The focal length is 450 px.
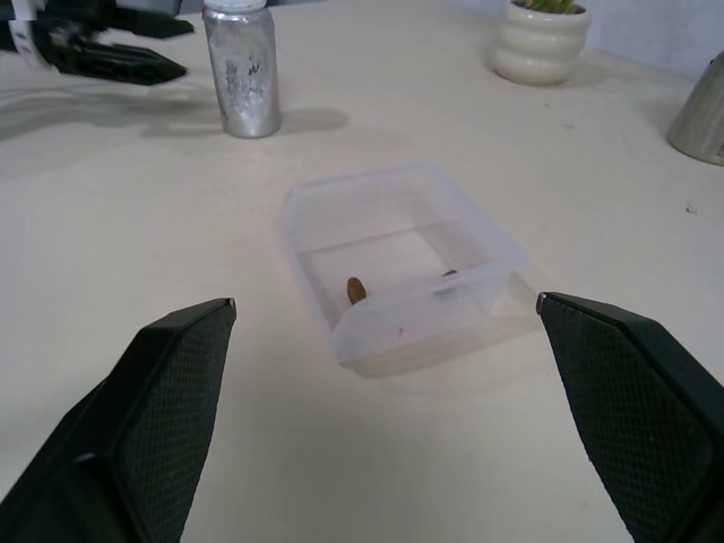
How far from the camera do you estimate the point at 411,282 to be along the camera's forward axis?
0.854 ft

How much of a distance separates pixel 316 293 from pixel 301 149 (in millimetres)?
170

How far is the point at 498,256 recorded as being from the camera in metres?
0.28

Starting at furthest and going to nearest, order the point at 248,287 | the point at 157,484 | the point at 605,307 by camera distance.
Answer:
the point at 248,287 → the point at 605,307 → the point at 157,484

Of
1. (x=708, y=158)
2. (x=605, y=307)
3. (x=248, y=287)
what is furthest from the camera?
(x=708, y=158)

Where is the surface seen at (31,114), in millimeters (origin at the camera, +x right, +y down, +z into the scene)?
(-289, -139, 393)

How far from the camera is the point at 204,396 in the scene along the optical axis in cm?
8.2

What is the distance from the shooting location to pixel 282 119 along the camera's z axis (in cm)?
41.4

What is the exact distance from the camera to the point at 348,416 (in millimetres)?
194

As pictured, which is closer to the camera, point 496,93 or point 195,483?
point 195,483

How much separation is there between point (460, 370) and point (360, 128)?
0.27 metres

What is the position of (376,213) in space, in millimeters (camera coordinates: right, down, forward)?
(14, -40, 307)

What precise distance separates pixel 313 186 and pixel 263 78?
10.3 centimetres

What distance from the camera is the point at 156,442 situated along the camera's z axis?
0.06m

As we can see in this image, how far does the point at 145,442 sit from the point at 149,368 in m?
0.01

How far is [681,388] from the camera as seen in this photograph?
6.2 cm

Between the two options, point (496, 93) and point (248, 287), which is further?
point (496, 93)

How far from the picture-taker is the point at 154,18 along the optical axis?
0.35 m

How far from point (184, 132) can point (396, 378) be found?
295 mm

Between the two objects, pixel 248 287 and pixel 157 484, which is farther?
pixel 248 287

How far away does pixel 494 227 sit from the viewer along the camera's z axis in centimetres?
29.8

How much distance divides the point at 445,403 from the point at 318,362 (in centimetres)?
6.2

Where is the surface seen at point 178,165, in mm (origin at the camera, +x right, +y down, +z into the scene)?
(-138, -82, 346)
